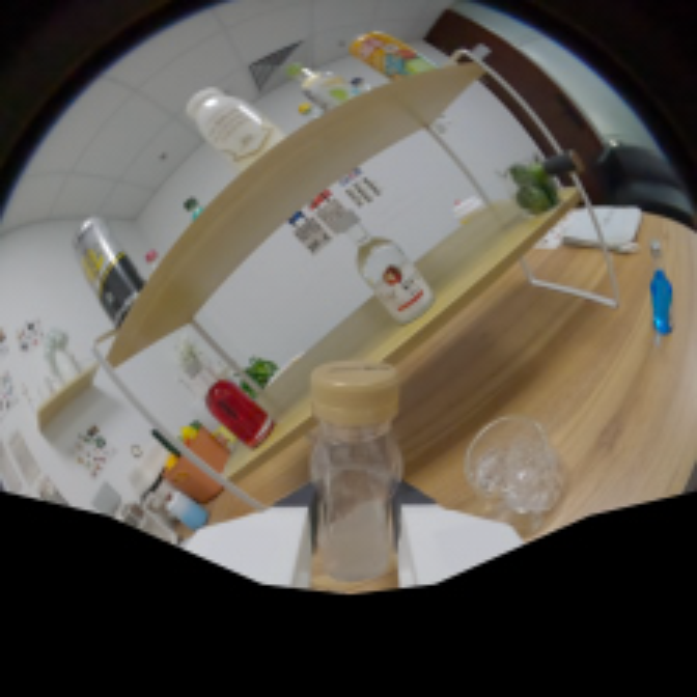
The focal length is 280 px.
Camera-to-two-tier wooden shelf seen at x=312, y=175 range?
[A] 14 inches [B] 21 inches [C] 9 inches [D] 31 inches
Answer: C
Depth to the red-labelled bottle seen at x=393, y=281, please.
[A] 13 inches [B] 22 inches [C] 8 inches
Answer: C
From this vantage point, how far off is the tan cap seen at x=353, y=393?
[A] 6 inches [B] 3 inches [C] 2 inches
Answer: B
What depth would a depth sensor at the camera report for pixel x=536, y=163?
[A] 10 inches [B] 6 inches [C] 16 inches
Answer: B
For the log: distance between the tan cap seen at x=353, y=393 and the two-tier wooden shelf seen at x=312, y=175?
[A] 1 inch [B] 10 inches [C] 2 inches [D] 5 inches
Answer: B
